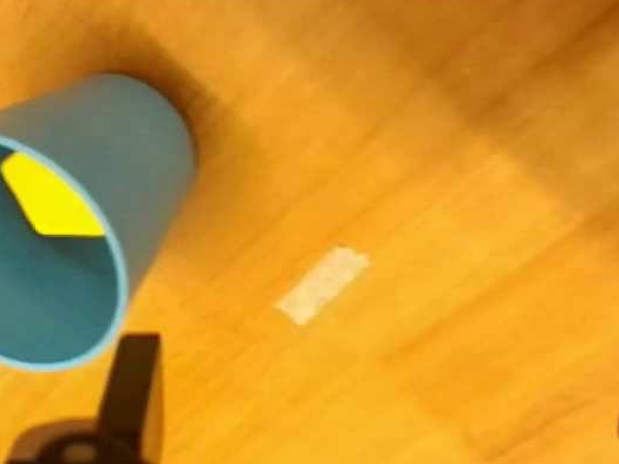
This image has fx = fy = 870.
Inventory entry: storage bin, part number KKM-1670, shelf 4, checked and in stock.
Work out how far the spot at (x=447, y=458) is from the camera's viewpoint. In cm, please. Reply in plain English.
The depth is 34.9 centimeters.
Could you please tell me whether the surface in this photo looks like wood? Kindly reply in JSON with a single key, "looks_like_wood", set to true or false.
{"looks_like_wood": true}
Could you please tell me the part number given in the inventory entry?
KKM-1670
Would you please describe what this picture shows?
A blue cup with something yellow inside it is on a wood-grain surface near a small pale strip, with a dark gripper part at the lower left.
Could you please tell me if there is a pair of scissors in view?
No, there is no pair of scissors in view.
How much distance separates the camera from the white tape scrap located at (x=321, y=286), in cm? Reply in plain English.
Roughly 32.4 centimeters.
